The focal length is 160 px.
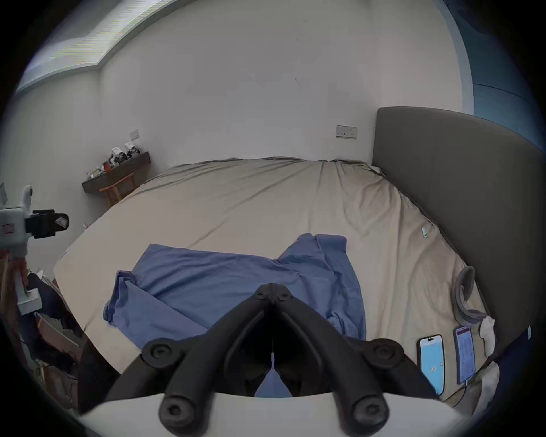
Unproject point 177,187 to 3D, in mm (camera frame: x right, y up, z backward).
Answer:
(-625, 209, -930)

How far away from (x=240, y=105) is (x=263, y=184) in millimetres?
791

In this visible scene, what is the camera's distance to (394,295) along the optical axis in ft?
0.953

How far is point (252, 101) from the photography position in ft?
3.461

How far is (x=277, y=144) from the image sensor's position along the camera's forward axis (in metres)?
1.245

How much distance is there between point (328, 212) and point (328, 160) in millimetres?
845

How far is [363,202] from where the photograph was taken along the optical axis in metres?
0.651

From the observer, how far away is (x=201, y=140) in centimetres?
128.0

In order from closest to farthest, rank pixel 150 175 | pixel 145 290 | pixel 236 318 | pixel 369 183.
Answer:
pixel 236 318
pixel 145 290
pixel 369 183
pixel 150 175

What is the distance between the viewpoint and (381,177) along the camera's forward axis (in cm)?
92.8

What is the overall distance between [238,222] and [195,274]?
0.814ft

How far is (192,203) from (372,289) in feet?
2.594

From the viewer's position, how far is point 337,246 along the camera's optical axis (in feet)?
1.430

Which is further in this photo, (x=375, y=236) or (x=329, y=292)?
(x=375, y=236)

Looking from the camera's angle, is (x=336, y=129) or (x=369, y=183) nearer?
(x=369, y=183)

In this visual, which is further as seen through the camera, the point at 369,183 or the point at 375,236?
the point at 369,183

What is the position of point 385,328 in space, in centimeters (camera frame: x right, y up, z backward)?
(23.8, -23.0, -23.5)

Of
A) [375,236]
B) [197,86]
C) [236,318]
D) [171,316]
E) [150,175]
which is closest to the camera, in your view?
[236,318]

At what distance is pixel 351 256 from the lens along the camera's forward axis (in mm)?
417

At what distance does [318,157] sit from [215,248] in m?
1.139

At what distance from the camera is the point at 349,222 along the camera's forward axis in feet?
1.787

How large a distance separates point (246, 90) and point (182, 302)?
139.0 centimetres

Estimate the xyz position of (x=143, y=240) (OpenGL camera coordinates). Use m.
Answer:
(-0.514, -0.086, -0.507)
